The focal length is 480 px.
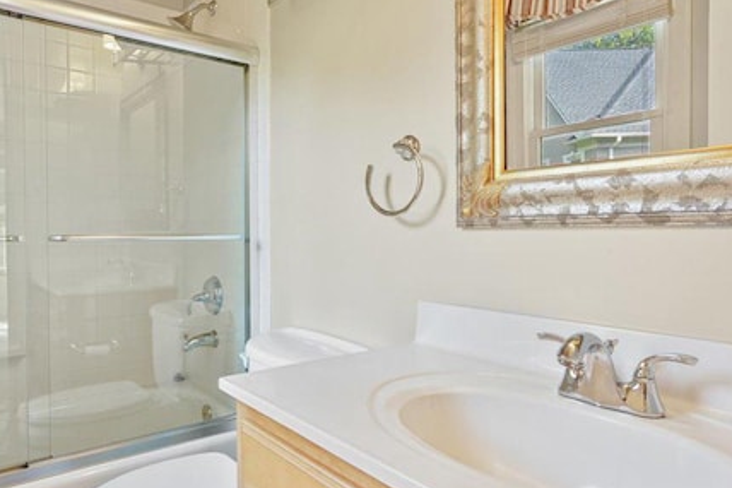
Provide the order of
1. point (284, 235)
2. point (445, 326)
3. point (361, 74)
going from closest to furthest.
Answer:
1. point (445, 326)
2. point (361, 74)
3. point (284, 235)

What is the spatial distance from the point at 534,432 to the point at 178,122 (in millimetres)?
1690

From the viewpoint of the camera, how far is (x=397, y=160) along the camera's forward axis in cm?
122

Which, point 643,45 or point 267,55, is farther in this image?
point 267,55

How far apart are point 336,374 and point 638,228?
1.80 ft

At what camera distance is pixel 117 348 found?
1.80m

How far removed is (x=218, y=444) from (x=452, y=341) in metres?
1.09

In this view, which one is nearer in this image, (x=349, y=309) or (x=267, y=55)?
(x=349, y=309)

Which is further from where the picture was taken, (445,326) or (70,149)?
(70,149)

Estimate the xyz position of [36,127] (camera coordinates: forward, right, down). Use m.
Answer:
(1.60, -1.21, -0.43)

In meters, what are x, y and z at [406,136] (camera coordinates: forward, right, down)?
(1.19, 0.09, -0.26)

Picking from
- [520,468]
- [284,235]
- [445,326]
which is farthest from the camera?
[284,235]

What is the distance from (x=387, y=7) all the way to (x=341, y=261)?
68 centimetres

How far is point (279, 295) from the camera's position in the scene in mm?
1680

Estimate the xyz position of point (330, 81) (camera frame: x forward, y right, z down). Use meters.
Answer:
(1.41, -0.11, -0.49)

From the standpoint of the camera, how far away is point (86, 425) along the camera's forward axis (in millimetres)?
1607

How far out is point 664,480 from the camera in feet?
2.23

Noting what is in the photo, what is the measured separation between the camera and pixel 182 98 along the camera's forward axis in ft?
6.09

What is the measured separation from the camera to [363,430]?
630 mm

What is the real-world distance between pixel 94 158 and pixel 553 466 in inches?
69.5

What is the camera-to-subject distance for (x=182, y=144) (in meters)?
1.91

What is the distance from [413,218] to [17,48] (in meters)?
1.45

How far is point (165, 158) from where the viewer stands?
1.88 metres
